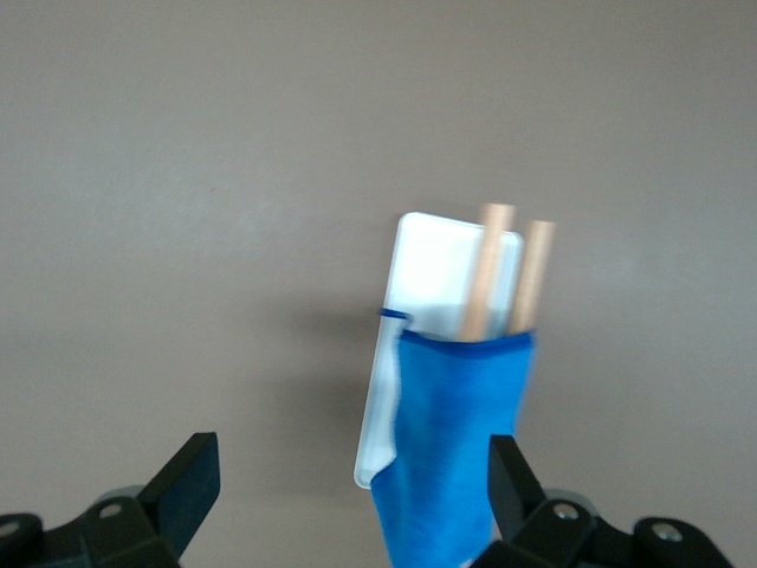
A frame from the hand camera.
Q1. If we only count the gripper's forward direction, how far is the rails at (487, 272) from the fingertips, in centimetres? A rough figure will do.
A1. 11 cm

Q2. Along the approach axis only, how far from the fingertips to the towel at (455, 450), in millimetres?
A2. 112 mm

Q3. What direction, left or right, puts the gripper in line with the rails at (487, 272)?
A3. right

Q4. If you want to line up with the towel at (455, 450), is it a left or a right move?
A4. right

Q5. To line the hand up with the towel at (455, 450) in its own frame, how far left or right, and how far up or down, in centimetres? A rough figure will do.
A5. 6 cm to the right / 5 cm down

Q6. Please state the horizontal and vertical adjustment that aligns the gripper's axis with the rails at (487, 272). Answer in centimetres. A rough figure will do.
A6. 7 cm to the right / 6 cm up

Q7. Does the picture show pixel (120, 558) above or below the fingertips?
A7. below

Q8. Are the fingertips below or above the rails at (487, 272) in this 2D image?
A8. below

